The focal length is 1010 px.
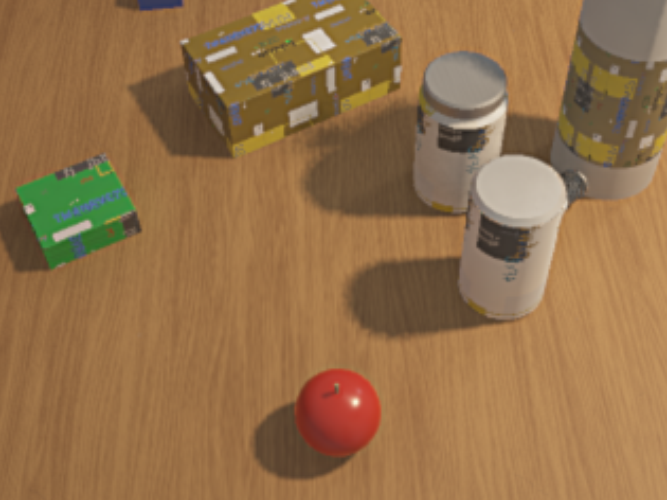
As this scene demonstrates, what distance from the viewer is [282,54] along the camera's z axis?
0.878 metres

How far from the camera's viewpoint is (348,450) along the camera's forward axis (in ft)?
2.256

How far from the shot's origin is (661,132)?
0.801 metres

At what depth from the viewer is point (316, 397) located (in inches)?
26.96

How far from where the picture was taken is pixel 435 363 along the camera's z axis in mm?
760
